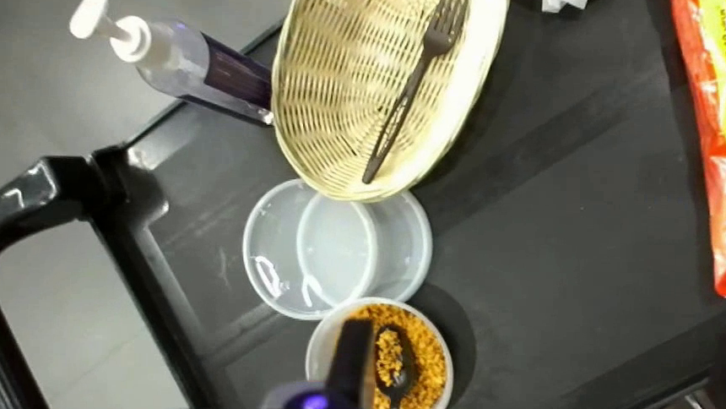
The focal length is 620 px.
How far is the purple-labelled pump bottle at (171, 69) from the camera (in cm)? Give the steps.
Physical span ≈ 4.7 cm
Edge pixels: (158, 91), (196, 30)
Span in the image = √((196 - 158)² + (91 - 30)²) = 72 px
Depth = focal length · physical span / span in the image = 620 · 4.7 / 72 = 40.5 cm
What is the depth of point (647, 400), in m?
0.477
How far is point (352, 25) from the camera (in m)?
0.505
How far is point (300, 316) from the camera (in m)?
0.532
